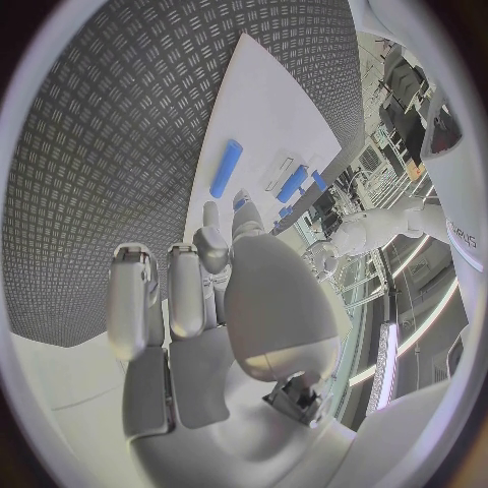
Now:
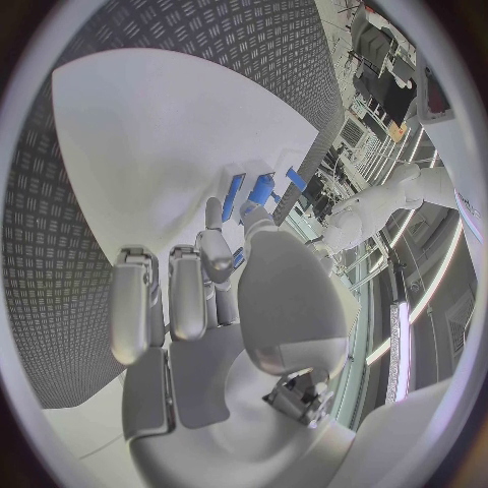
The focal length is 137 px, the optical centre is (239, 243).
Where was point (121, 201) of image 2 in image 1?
[228, 137]
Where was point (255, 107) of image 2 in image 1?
[308, 117]
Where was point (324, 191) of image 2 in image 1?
[335, 208]
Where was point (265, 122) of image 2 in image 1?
[310, 129]
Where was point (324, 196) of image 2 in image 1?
[334, 213]
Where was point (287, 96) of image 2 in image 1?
[326, 115]
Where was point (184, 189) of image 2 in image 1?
[258, 152]
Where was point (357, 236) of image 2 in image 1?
[360, 244]
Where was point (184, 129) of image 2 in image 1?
[274, 114]
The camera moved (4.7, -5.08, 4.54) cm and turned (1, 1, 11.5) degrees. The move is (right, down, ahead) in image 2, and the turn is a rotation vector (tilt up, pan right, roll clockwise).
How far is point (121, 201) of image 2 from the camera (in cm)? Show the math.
Match in image 1: (228, 137)
Lens distortion: too large to triangulate
Estimated depth ≈ 6.6 cm
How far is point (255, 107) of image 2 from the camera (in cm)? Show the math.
Match in image 1: (308, 117)
Lens distortion: too large to triangulate
Estimated depth ≈ 9.8 cm
